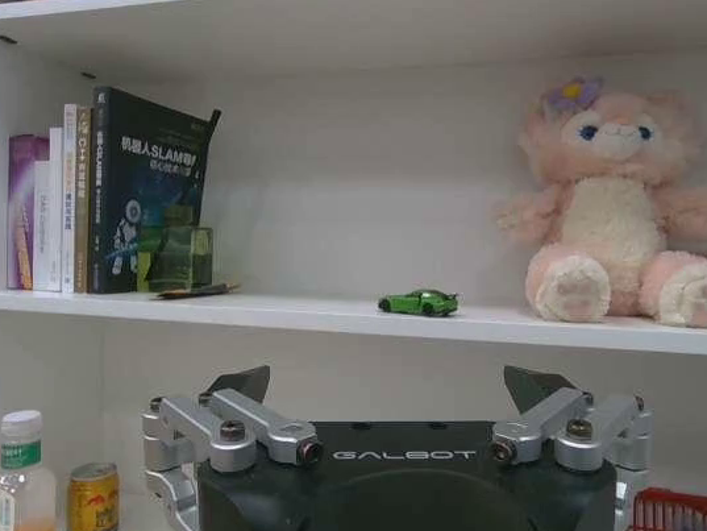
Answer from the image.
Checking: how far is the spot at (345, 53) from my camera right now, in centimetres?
Maybe 67.0cm.

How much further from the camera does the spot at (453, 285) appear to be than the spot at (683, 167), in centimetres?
15.1cm.

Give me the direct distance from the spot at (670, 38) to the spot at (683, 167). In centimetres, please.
About 16.4cm, straight-line.

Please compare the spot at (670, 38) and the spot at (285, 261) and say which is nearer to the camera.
Going with the spot at (670, 38).

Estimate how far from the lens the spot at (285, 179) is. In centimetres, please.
Roughly 77.1cm from the viewpoint.

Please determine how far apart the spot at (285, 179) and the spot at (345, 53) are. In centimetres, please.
Close to 20.2cm.

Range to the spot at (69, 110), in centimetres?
64.8cm.

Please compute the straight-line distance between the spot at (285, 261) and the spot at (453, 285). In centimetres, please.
That's roughly 24.9cm.

